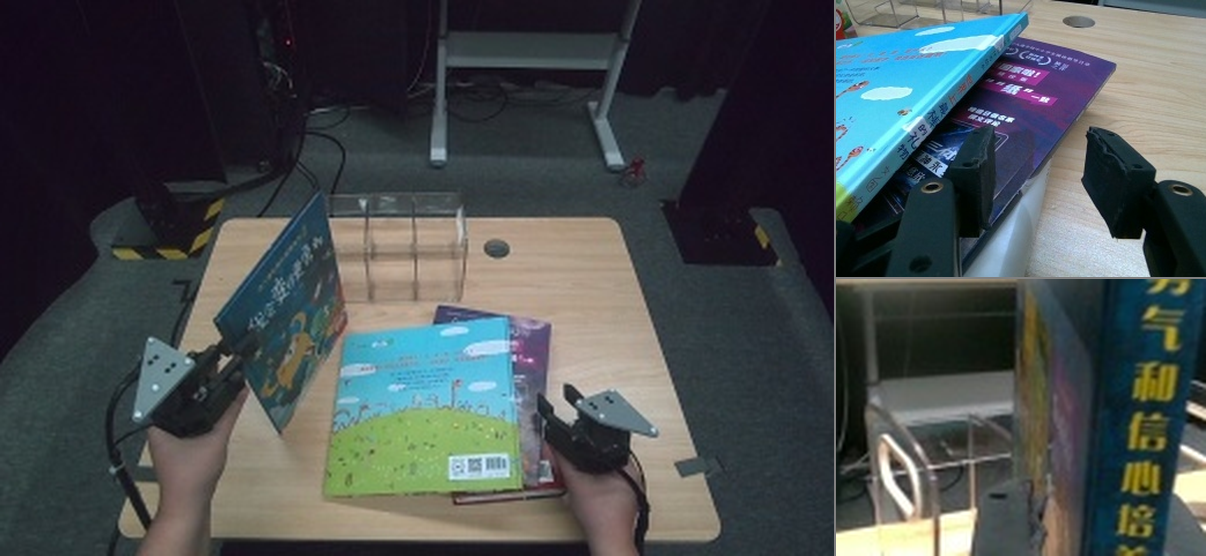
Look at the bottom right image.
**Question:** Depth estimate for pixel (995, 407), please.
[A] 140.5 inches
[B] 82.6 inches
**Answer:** [B]

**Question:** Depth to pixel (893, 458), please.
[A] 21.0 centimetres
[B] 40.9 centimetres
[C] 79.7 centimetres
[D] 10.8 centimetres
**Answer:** [B]

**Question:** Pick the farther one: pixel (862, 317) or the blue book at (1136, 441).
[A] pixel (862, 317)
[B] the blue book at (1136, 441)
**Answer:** [A]

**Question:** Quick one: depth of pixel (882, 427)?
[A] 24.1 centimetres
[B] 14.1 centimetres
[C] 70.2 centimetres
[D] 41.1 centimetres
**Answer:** [D]

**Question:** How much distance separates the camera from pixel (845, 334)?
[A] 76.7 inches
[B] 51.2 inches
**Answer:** [A]

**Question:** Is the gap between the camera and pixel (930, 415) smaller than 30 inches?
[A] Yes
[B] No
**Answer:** [B]

